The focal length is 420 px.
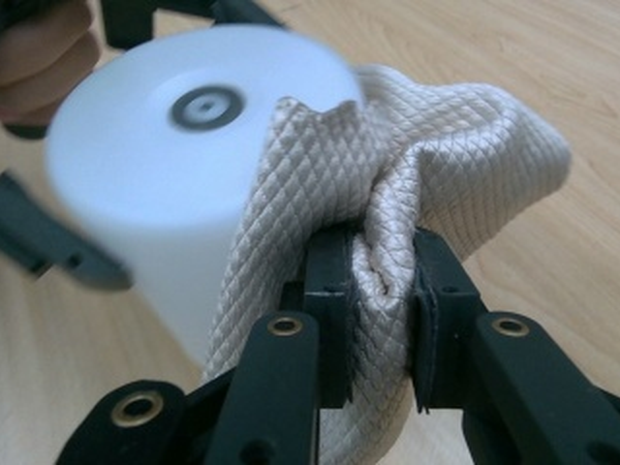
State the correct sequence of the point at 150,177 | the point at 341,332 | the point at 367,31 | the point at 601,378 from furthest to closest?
the point at 367,31
the point at 601,378
the point at 150,177
the point at 341,332

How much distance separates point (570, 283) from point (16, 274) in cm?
28.6

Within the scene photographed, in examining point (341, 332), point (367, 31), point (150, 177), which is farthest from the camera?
point (367, 31)

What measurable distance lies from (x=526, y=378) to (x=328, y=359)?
34 mm

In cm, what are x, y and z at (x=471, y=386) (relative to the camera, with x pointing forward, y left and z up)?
(7.2, -2.8, -2.7)

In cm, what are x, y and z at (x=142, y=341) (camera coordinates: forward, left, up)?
(20.2, 7.8, -5.2)

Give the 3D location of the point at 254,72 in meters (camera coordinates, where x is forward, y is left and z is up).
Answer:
(0.118, 0.015, 0.045)

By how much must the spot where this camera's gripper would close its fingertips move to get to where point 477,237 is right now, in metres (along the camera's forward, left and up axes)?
(0.016, -0.036, 0.007)

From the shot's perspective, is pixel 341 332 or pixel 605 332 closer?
pixel 341 332

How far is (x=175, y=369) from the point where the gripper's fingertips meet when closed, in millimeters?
123

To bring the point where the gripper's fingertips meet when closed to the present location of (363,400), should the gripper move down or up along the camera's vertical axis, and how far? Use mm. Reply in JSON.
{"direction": "down", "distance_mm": 25}

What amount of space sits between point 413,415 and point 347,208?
116 millimetres

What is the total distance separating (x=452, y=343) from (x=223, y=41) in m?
0.11

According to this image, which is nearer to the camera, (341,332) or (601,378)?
(341,332)

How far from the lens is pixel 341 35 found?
1.146 ft

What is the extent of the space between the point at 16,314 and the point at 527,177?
239 mm

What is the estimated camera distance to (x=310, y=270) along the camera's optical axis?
8.2cm

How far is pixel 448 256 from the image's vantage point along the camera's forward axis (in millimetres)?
86

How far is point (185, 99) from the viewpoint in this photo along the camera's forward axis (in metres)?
0.11

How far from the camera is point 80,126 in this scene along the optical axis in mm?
109

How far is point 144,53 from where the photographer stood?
125mm

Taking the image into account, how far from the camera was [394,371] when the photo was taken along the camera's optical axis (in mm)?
82

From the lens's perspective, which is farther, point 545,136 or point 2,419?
point 2,419

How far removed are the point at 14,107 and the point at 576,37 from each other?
1.222 ft

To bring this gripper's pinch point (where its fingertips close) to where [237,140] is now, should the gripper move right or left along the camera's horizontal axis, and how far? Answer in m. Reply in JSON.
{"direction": "left", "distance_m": 0.033}

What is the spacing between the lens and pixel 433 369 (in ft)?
0.25

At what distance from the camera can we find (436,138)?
3.92 inches
